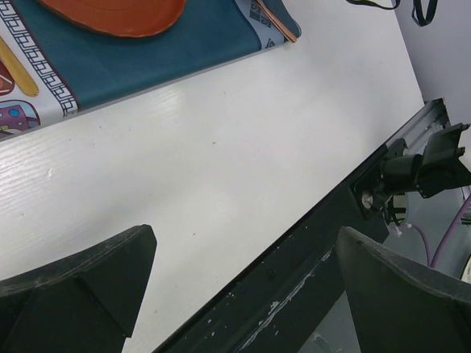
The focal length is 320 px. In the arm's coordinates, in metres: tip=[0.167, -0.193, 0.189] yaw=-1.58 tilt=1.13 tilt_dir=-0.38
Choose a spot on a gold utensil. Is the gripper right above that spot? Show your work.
Gold utensil: pixel (18, 72)
Where the gripper would land: (131, 230)
Offset right in the image ≈ -0.096 m
Offset up in the image ≈ 0.122 m
Image right, in the arm's axes = (cos(yaw), sin(yaw)) = (cos(-1.58), sin(-1.58)) = (-0.009, -1.000)
Image up, in the arm's axes = (-sin(yaw), cos(yaw)) = (1.000, -0.009)
Move = offset right * image right + offset up * image up = -0.096 * (-0.009, -1.000) + 0.122 * (1.000, -0.009) = (0.123, 0.095) m
New position = tip + move = (0.167, -0.193) + (0.123, 0.095) = (0.290, -0.098) m
Length of the move = sqrt(0.123^2 + 0.095^2) = 0.155 m
Lined up (within 0.02 m)? 0.155 >= 0.02, so no
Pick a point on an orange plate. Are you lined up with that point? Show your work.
Orange plate: pixel (118, 18)
Where the gripper would land: (131, 230)
Offset right in the image ≈ -0.026 m
Offset up in the image ≈ 0.200 m
Image right, in the arm's axes = (cos(yaw), sin(yaw)) = (cos(-1.58), sin(-1.58)) = (-0.009, -1.000)
Image up, in the arm's axes = (-sin(yaw), cos(yaw)) = (1.000, -0.009)
Move = offset right * image right + offset up * image up = -0.026 * (-0.009, -1.000) + 0.200 * (1.000, -0.009) = (0.200, 0.024) m
New position = tip + move = (0.167, -0.193) + (0.200, 0.024) = (0.367, -0.169) m
Length of the move = sqrt(0.200^2 + 0.024^2) = 0.201 m
Lined up (within 0.02 m)? 0.201 >= 0.02, so no
